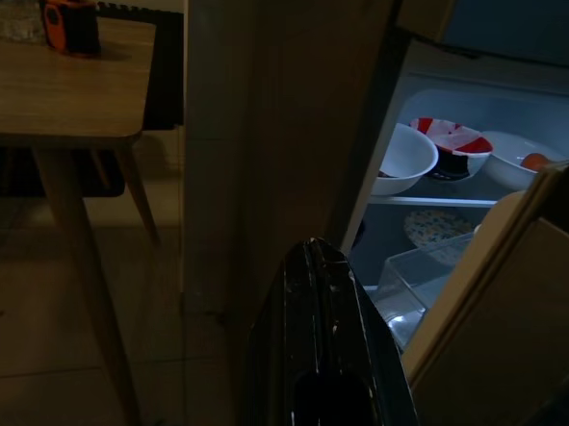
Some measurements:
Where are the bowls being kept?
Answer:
On a shelf in an open fridge
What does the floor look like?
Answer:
It is laid with large tiles separated by thin, dark lines.
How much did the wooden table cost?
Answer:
Can't tell from the photo
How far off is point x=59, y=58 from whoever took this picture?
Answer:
23.2 inches
